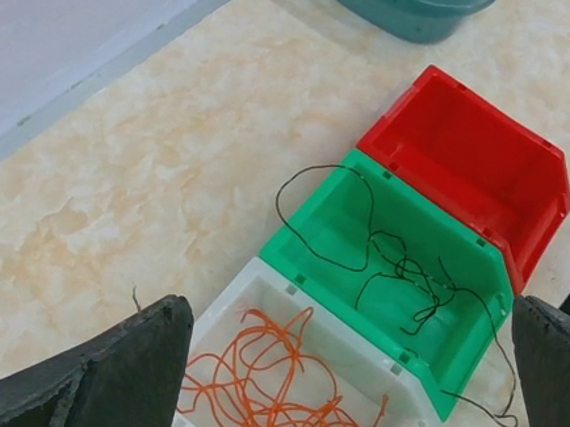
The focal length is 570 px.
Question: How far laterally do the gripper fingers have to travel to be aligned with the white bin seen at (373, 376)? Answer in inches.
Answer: right: 0.7

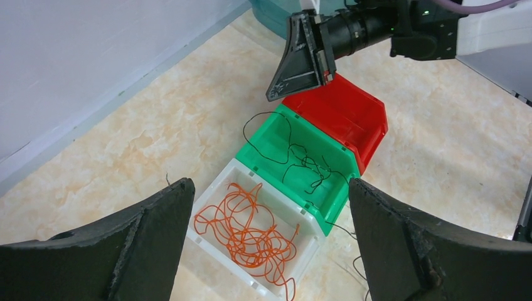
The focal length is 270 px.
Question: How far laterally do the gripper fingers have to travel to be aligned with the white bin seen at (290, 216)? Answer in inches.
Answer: right: 1.2

